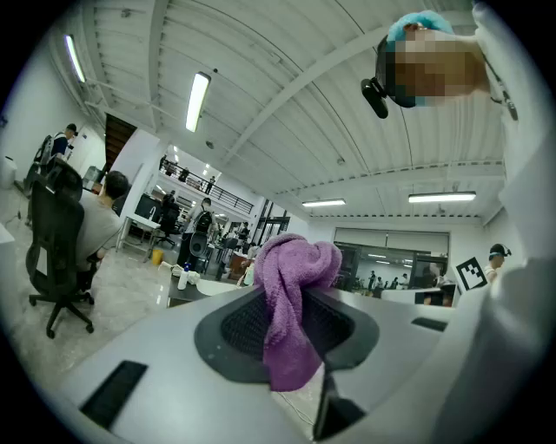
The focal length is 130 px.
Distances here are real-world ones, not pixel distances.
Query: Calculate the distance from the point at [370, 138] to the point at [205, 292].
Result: 2.43 meters.
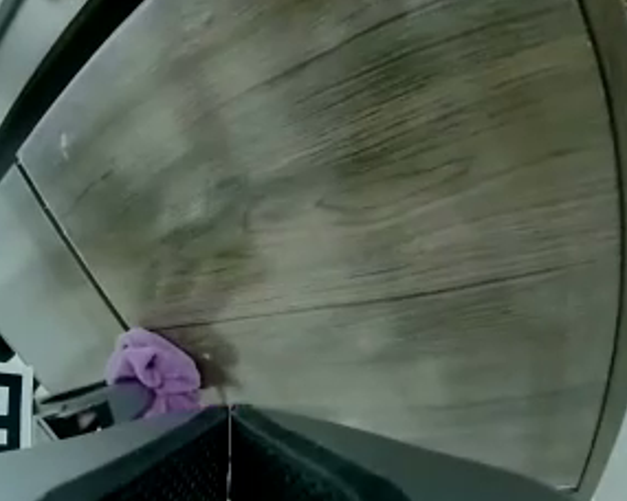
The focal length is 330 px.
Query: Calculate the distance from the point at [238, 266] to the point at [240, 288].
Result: 0.02 meters.
